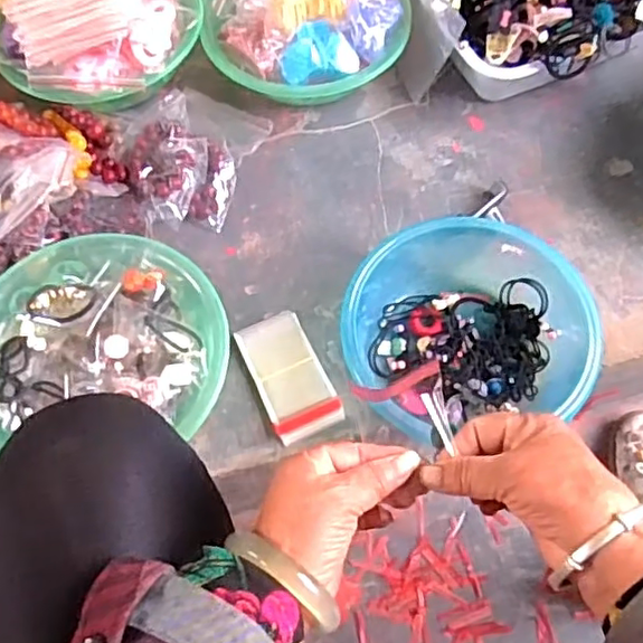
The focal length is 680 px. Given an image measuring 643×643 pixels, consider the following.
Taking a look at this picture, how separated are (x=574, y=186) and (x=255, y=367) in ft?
1.355

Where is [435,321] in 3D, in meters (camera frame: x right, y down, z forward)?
(0.114, 0.000, 0.681)

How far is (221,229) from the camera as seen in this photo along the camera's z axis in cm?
73.9

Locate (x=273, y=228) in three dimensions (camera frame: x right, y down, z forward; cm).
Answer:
(-5.3, -10.2, 74.7)

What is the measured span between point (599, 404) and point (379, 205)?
35.4 centimetres

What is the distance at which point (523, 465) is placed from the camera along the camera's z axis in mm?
364

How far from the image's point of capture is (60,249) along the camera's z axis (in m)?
0.701

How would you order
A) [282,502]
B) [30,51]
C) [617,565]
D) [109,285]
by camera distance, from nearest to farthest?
[617,565], [282,502], [109,285], [30,51]

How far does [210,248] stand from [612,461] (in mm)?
514

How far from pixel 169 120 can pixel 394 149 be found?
0.843ft

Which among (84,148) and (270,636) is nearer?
(270,636)

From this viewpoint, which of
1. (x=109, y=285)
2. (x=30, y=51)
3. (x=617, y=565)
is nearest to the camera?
(x=617, y=565)

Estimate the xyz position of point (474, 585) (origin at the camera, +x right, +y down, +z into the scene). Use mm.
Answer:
(169, 291, 759)

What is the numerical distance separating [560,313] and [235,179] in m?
0.371

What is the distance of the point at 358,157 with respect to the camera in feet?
2.559

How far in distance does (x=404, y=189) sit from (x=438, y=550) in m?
0.409

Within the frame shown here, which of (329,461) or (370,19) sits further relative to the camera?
(370,19)

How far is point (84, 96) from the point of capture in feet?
2.401

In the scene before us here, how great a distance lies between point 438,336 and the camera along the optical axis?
26.11 inches

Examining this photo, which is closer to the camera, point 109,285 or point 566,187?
point 109,285

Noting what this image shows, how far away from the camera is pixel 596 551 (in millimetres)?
340

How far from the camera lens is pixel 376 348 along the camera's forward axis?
67.2 cm

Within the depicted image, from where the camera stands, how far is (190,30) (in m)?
0.770
